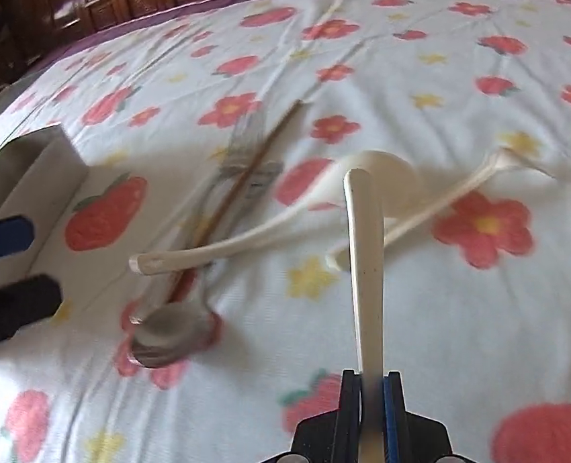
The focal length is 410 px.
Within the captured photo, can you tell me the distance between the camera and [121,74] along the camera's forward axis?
0.544 m

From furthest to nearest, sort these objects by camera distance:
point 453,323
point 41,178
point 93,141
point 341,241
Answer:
1. point 93,141
2. point 41,178
3. point 341,241
4. point 453,323

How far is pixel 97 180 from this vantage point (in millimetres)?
347

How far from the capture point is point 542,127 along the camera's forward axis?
252mm

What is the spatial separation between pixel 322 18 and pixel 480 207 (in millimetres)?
379

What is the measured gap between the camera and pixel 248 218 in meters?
0.255

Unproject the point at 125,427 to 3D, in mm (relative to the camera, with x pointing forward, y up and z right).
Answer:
(182, -94, -86)

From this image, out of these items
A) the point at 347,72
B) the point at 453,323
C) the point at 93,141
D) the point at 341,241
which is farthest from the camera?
the point at 93,141

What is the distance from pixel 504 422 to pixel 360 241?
9.8 centimetres

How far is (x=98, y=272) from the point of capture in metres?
0.265

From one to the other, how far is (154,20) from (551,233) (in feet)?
4.540

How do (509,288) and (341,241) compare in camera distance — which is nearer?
(509,288)

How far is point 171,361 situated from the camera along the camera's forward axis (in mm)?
185

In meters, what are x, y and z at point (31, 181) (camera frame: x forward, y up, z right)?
(0.295, 0.047, -0.212)

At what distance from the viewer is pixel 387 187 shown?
221mm

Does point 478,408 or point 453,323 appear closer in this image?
point 478,408

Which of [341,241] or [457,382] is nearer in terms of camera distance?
[457,382]

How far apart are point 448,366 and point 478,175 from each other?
0.117m

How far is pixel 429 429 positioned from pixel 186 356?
0.468 feet

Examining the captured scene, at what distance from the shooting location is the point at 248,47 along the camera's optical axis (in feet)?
1.520

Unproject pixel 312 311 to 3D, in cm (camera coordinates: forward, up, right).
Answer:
(19.9, -3.9, 1.3)

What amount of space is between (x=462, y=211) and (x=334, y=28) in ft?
1.079

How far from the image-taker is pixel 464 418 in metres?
0.144
